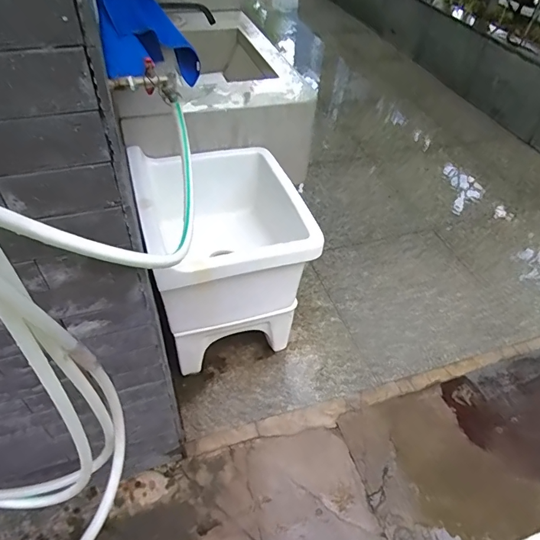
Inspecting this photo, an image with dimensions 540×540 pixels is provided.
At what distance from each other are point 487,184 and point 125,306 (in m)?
1.99

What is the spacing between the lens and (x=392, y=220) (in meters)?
1.83

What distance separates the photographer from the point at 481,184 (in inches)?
81.98

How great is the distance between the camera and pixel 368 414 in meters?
1.25

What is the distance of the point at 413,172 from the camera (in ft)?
6.82

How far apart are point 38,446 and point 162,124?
848mm

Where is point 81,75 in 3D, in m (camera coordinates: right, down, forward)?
(-0.179, -0.185, 0.408)

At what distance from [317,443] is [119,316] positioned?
75.2 cm

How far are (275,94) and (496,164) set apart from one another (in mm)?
1506

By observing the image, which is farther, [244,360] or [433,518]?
[244,360]

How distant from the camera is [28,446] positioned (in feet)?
2.80

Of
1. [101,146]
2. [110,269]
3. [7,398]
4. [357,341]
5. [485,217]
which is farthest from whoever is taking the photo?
[485,217]

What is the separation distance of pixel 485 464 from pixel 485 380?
0.878 ft

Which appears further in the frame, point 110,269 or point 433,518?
point 433,518

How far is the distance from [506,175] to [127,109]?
190.1cm

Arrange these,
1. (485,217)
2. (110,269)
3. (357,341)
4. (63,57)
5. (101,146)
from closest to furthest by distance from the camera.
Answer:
(63,57)
(101,146)
(110,269)
(357,341)
(485,217)

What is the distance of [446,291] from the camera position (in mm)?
1563

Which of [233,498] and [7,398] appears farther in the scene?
[233,498]

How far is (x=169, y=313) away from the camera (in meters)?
1.03

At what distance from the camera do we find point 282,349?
4.481 ft

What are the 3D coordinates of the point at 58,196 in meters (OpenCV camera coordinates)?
(-0.244, -0.085, 0.493)

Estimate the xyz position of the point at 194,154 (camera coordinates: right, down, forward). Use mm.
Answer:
(-208, -319, 1183)

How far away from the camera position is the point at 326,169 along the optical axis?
2.03 m
